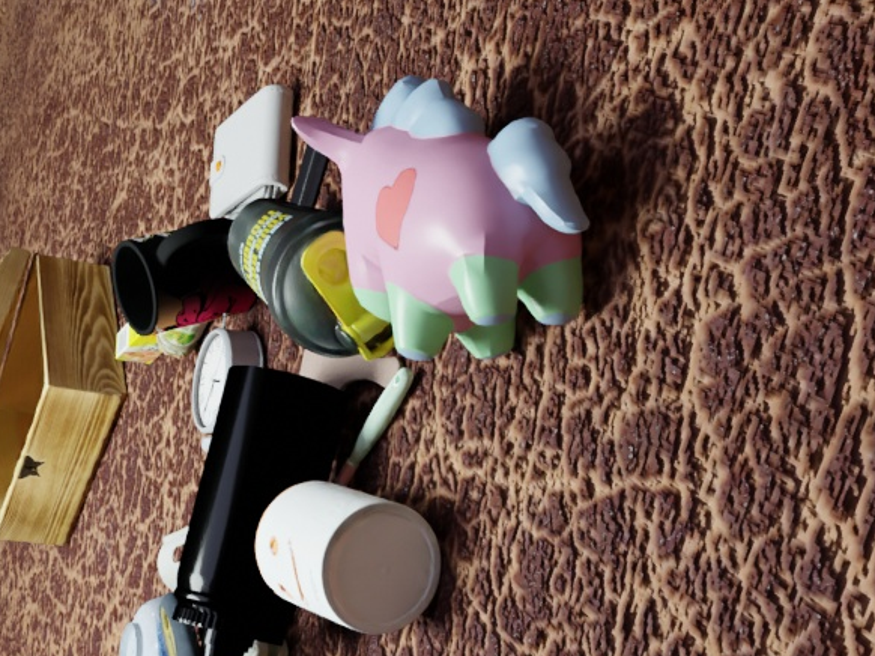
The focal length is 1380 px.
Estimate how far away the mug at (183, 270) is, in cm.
116.2
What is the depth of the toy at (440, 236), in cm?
76.1
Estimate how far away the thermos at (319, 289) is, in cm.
96.3
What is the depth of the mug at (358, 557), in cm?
85.8
